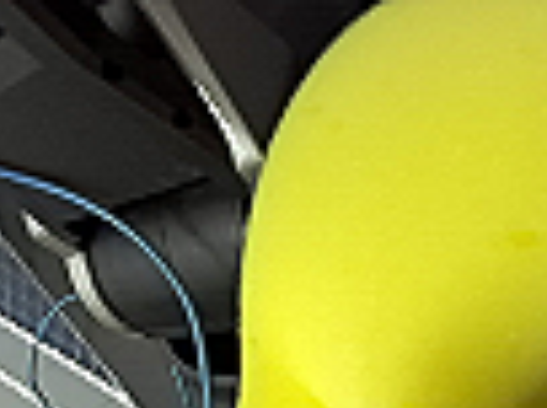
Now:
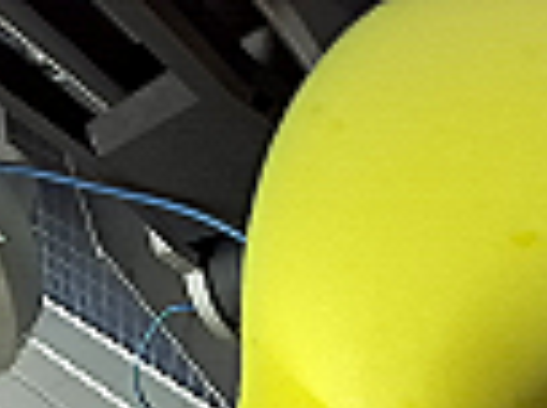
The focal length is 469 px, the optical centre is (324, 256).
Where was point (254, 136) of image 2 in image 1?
[110, 109]
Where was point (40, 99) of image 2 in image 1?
out of view
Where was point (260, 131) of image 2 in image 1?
[114, 104]
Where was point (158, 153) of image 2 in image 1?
[11, 124]
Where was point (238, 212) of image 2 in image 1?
[107, 191]
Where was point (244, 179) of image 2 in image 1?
[112, 157]
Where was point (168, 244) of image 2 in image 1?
[44, 226]
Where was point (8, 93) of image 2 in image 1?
out of view
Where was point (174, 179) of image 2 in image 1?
[34, 154]
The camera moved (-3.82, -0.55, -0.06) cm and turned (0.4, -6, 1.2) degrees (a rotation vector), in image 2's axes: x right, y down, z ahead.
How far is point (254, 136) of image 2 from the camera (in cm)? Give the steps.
Same point in image 1: (110, 109)
Lens distortion: small
Corrected for the turn = (110, 109) rotated by (-0.4, 6, -1.2) degrees = (164, 122)
Shift in x = 164 - 254 = -90 px
Pixels from centre = 164 - 324 = -160 px
Depth = (focal length × move right - pixels from centre × move ahead) / shift = (469 × (-3.82) - (-160) × (-0.06)) / (-90) = (-1791.58 - 9.6) / (-90) = -1801.18 / (-90) = 20.0 cm
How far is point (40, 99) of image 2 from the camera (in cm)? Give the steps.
Same point in image 1: out of view, so can't triangulate
Estimated depth ≈ 21.0 cm
